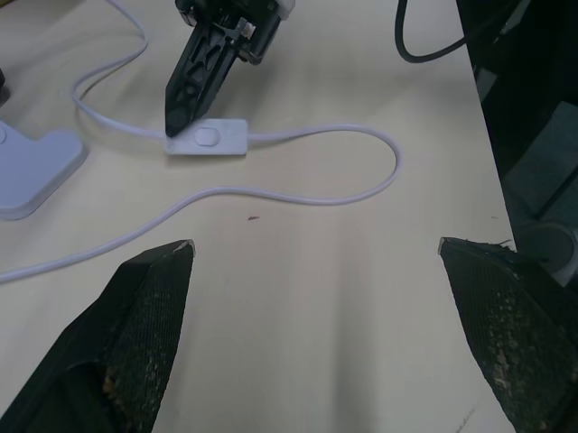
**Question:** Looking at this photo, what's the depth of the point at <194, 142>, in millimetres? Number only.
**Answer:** 267

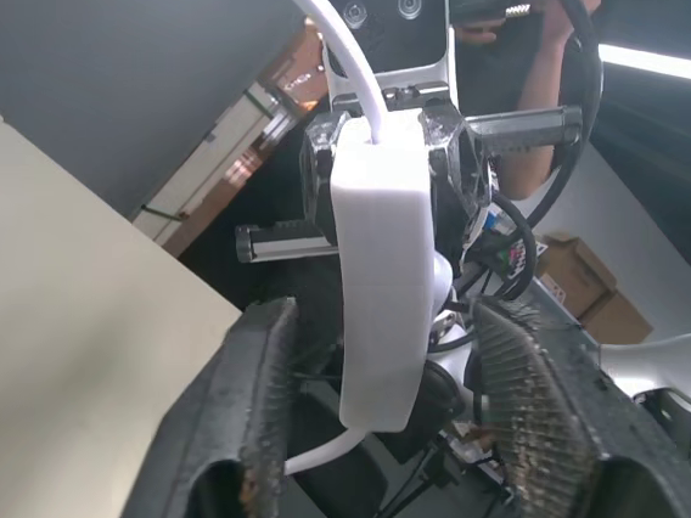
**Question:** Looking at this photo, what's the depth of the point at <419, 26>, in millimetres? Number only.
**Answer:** 165

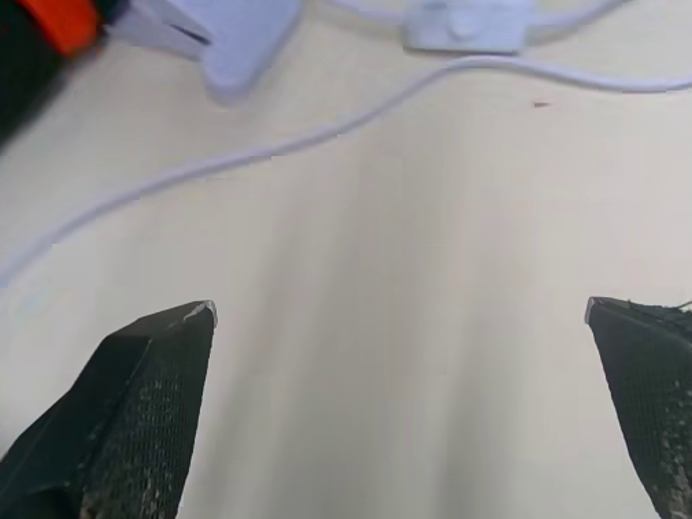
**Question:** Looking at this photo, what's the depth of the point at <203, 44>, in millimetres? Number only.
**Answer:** 334

